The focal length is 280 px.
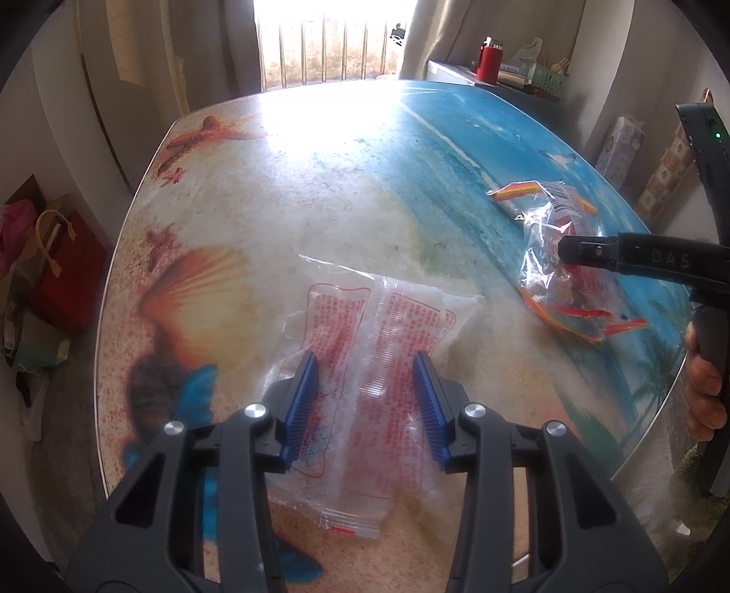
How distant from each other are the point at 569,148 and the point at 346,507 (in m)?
0.518

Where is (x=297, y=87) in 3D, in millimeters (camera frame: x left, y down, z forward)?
(111, -323, 351)

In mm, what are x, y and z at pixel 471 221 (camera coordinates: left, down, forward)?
(-76, -51, 191)

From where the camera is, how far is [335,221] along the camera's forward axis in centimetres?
18.1

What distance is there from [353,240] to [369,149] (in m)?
0.118

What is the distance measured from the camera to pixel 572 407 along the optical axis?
0.120m

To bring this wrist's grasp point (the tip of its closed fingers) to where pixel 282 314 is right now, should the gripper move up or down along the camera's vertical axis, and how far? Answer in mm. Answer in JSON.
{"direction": "up", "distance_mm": 23}

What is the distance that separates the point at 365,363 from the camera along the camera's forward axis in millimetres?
128

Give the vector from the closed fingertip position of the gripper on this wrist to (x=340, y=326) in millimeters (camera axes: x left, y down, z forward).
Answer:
(13, -18, 6)

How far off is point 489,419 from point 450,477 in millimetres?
58

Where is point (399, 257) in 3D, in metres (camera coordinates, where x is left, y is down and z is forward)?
(-0.019, -0.020, 0.167)

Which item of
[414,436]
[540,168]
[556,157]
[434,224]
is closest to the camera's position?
[414,436]

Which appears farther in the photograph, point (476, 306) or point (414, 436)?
point (476, 306)

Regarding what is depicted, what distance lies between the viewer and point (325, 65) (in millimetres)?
1533

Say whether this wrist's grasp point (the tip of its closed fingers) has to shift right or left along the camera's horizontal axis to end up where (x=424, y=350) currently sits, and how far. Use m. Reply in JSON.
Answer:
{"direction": "right", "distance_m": 0.028}

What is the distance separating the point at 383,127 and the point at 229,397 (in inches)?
11.17

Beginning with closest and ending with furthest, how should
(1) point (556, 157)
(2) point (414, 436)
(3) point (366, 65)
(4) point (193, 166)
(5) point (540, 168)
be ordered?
1. (2) point (414, 436)
2. (4) point (193, 166)
3. (5) point (540, 168)
4. (1) point (556, 157)
5. (3) point (366, 65)

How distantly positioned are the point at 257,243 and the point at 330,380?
9.9 centimetres

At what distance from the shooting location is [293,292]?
5.91 inches

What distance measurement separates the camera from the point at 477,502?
0.141 ft

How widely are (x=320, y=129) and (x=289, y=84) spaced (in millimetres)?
1966

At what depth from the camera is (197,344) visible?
0.423ft

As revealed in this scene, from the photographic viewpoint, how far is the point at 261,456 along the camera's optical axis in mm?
60

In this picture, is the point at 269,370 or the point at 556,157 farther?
the point at 556,157

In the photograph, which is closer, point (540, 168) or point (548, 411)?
point (548, 411)

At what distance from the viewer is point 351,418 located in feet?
0.379

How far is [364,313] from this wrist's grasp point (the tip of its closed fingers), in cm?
2.5
